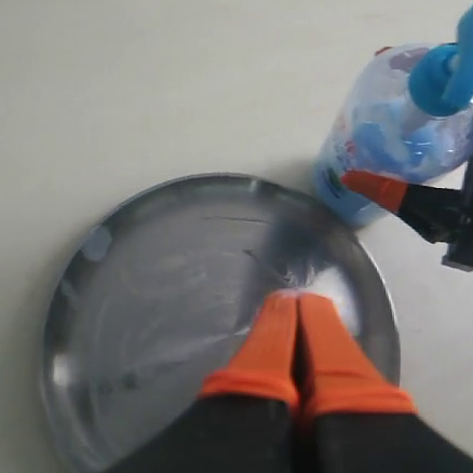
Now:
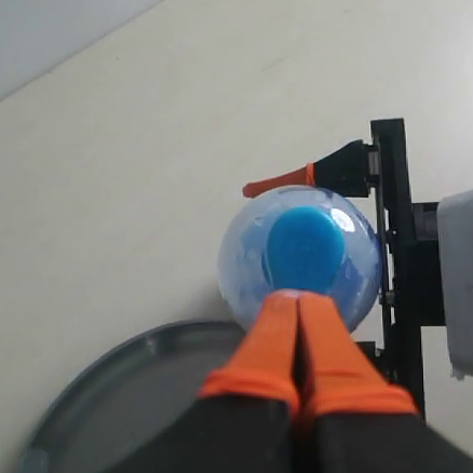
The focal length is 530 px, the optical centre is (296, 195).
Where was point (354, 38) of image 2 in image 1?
[442, 24]
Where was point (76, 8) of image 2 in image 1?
out of view
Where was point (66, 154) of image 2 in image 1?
[179, 22]
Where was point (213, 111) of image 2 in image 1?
[310, 35]
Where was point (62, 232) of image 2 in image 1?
[160, 80]
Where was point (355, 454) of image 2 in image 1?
on the gripper
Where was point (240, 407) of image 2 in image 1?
on the gripper
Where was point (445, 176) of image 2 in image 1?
out of view
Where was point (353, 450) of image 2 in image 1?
on the gripper
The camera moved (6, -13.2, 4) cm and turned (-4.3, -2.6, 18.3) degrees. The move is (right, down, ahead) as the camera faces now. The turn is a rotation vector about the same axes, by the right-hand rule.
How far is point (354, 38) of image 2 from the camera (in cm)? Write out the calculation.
In image 1: (442, 24)
Lens distortion: small
Corrected for the turn = (442, 24) rotated by (4.3, 2.6, -18.3) degrees = (402, -66)
Shift in y = -66 − 38 = -104 px
Pixels from centre = -66 − 195 = -261 px
Depth = (focal length × move down − pixels from centre × move ahead) ÷ shift = (530 × (-13.2) − (-261) × 4) ÷ (-104) = (-6996 − (-1044)) ÷ (-104) = -5952 ÷ (-104) = 57.2 cm
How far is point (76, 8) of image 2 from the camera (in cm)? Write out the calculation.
In image 1: out of view, so can't triangulate
Depth ≈ 47.1 cm
